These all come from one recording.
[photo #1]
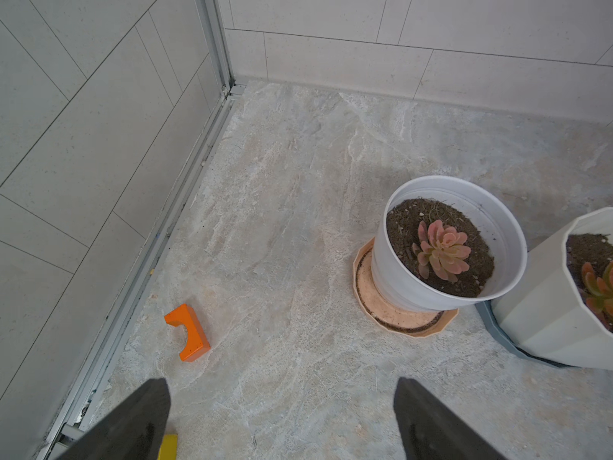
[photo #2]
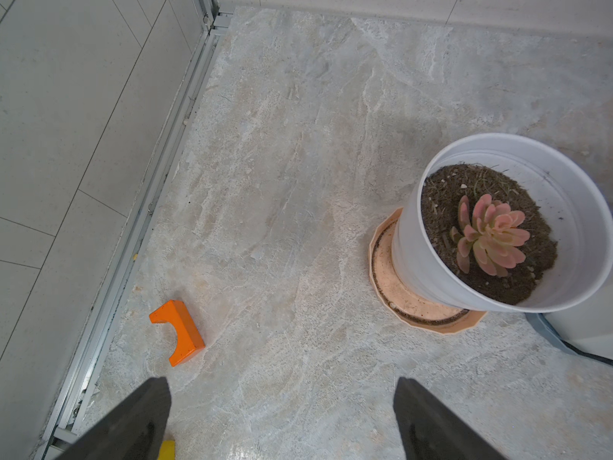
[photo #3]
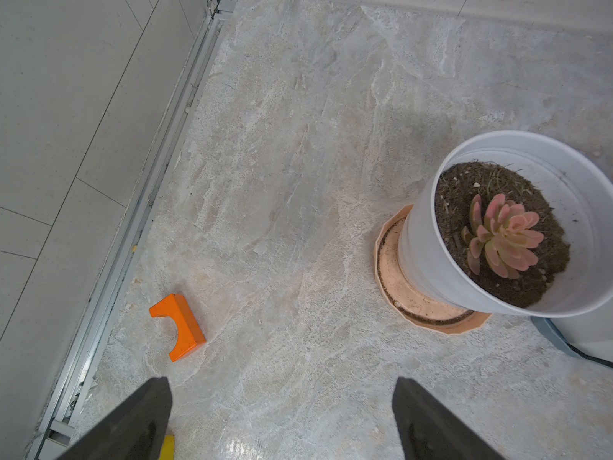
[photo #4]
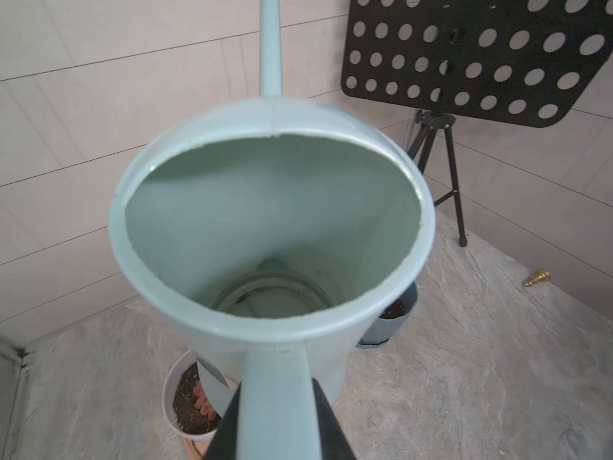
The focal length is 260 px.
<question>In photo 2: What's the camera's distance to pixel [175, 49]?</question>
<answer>0.404 meters.</answer>
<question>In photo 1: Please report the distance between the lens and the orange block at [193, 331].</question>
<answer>The camera is 0.294 meters from the orange block at [193, 331].</answer>
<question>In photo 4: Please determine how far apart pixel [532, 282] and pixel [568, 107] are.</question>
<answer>That's roughly 0.345 meters.</answer>
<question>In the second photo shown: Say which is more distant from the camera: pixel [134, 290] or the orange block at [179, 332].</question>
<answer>The farther one is pixel [134, 290].</answer>
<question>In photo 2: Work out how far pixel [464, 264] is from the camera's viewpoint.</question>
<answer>0.224 meters, roughly.</answer>
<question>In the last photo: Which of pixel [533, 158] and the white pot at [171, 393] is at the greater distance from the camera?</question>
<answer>Looks like pixel [533, 158].</answer>
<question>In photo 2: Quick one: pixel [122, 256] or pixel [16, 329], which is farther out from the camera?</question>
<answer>The farther one is pixel [122, 256].</answer>
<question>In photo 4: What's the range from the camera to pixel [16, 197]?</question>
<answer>It's roughly 0.393 meters from the lens.</answer>
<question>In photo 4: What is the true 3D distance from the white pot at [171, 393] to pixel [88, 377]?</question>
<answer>Straight line: 0.261 meters.</answer>
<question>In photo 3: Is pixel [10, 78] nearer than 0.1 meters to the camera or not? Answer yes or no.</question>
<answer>No</answer>
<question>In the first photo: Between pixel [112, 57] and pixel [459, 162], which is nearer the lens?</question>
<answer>Closer: pixel [112, 57]</answer>
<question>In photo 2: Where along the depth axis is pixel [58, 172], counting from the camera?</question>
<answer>I'd estimate 0.260 meters.</answer>
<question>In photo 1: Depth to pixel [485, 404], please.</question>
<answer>Estimated at 0.307 meters.</answer>
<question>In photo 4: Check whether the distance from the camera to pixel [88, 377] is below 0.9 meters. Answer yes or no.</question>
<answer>Yes</answer>
